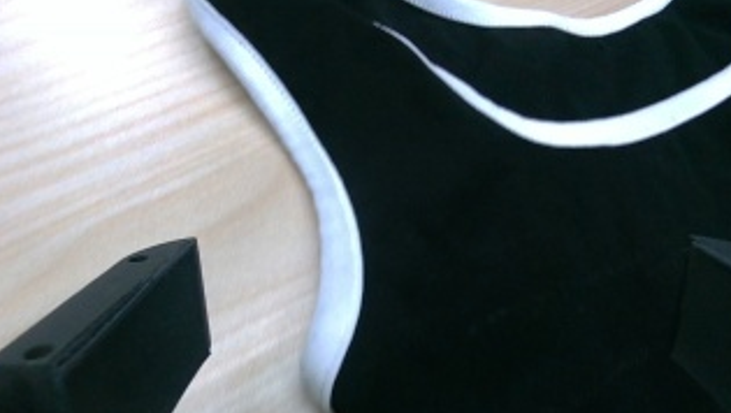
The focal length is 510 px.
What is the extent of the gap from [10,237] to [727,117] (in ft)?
0.770

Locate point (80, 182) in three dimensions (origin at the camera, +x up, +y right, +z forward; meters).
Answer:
(0.007, -0.083, 0.152)

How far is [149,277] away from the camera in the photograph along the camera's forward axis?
0.250ft

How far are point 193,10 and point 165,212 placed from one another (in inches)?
2.87

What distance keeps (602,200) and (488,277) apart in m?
0.048

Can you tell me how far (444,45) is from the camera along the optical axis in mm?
187

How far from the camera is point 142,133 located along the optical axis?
0.163 metres

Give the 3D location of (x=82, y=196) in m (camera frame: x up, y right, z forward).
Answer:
(0.003, -0.081, 0.149)

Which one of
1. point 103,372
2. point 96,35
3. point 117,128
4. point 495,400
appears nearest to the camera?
point 103,372

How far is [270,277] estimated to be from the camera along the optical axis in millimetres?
138

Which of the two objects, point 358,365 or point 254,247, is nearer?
point 358,365

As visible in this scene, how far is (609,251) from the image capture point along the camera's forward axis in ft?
0.470

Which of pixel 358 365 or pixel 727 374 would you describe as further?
pixel 358 365

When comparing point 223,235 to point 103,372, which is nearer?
point 103,372

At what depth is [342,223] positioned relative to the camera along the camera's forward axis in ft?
0.475

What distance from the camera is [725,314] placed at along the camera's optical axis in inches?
2.91

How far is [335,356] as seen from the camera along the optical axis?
4.86 inches

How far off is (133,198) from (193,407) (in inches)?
2.52

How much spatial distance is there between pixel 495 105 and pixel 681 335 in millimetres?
105

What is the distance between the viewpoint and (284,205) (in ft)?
0.497

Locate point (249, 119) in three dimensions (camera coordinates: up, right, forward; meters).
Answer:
(0.028, -0.038, 0.169)

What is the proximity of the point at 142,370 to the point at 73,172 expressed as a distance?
10.4 centimetres

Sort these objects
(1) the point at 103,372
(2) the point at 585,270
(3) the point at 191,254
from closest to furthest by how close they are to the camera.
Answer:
1. (1) the point at 103,372
2. (3) the point at 191,254
3. (2) the point at 585,270
